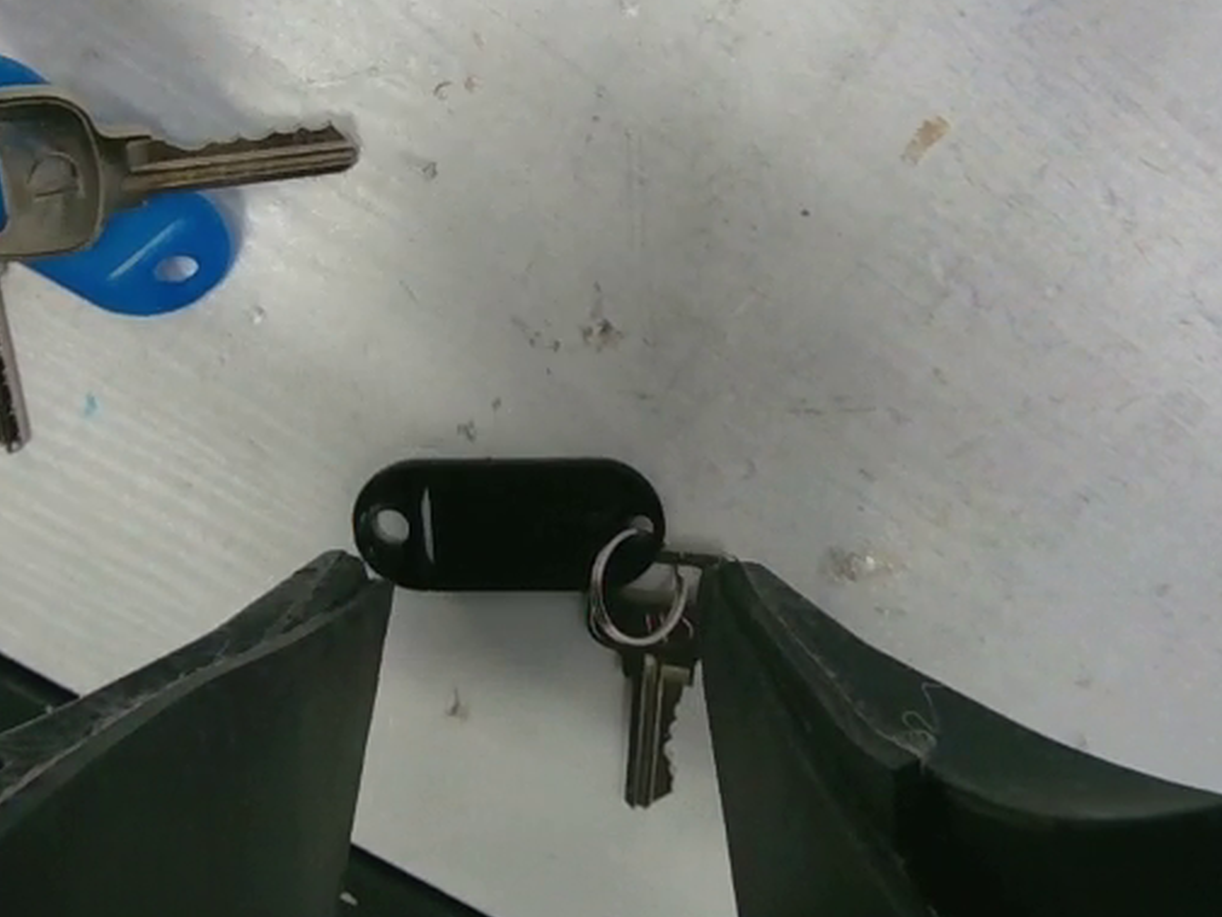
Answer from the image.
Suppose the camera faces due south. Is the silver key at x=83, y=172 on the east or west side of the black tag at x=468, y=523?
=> east
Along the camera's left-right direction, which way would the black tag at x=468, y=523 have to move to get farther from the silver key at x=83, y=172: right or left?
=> right
